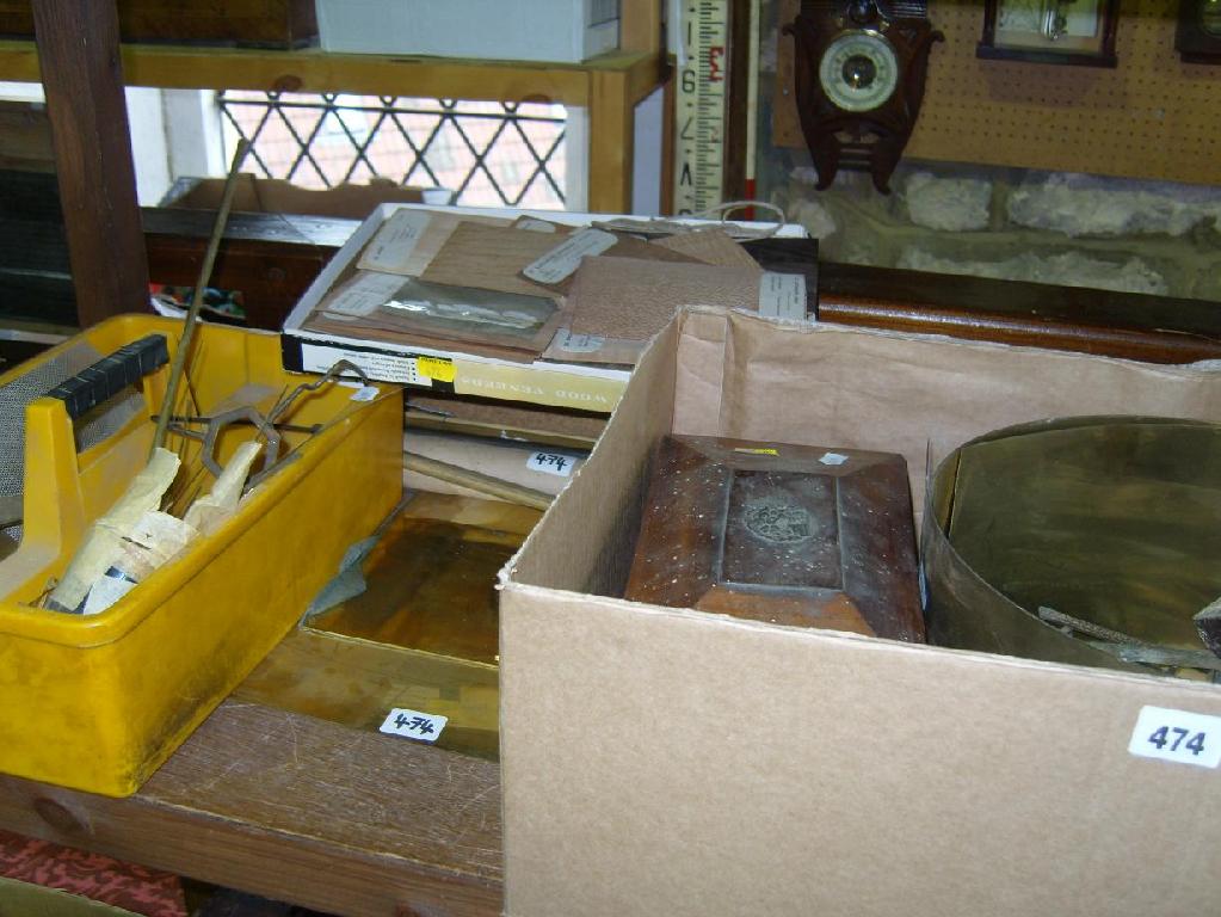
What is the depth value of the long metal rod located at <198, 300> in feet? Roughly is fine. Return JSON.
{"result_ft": 4}
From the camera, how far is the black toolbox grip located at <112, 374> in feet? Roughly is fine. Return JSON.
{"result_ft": 4}
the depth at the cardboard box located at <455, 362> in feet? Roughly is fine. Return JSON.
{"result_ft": 4}
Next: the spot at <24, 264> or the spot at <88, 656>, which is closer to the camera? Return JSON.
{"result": "spot at <88, 656>"}
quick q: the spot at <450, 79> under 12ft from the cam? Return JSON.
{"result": true}
